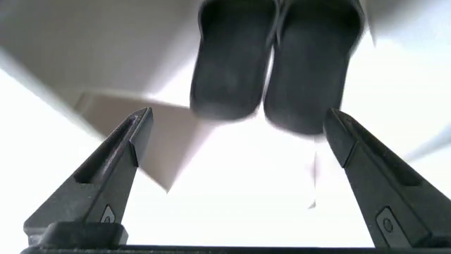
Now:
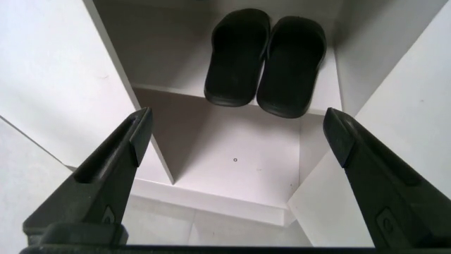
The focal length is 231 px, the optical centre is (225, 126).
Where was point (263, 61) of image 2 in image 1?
[272, 49]
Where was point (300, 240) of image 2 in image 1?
hidden
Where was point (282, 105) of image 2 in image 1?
[301, 117]
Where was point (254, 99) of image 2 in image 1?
[260, 105]
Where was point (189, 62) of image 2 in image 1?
[171, 54]
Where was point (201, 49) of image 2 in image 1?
[187, 34]
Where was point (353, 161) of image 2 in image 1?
on the gripper
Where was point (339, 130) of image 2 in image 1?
on the gripper
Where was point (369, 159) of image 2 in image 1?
on the gripper
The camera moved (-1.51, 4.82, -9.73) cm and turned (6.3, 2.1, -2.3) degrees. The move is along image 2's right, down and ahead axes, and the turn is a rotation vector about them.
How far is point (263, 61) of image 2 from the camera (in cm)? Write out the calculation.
Match in image 1: (272, 49)
Lens distortion: small
Without the rotation = (272, 49) rotated by (-6.3, -2.1, 2.3) degrees = (264, 78)
Shift in y = 78 − 61 = 17 px
Pixels from centre = 78 − 126 = -48 px
Depth = (focal length × move down − pixels from centre × move ahead) ÷ shift = (231 × 4.82 − (-48) × (-9.73)) ÷ 17 = (1113.42 − 467.04) ÷ 17 = 646.38 ÷ 17 = 38.0 cm
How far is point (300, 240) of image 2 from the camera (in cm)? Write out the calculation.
Match in image 1: hidden, so can't triangulate
Depth ≈ 58.9 cm
